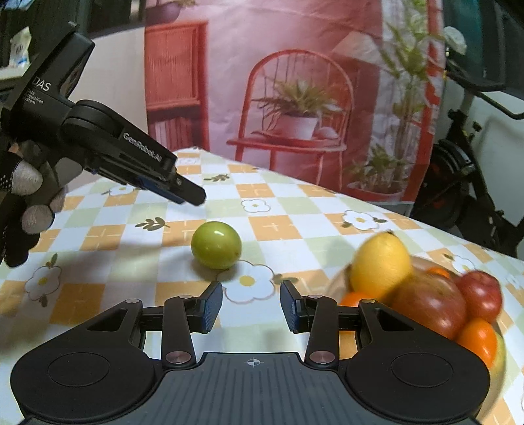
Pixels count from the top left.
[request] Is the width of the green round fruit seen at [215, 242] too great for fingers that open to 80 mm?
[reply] No.
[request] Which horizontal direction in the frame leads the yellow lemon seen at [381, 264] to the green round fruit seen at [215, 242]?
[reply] Left.
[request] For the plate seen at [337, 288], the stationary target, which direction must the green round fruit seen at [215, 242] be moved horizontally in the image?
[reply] Right.
